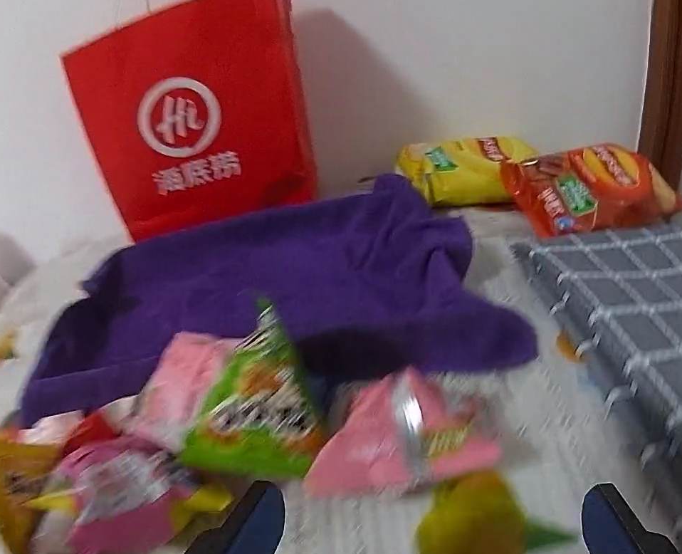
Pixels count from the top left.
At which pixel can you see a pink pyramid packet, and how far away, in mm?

<404, 448>, 167 mm

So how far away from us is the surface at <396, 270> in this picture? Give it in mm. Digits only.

348

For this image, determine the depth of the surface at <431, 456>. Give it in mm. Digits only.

165

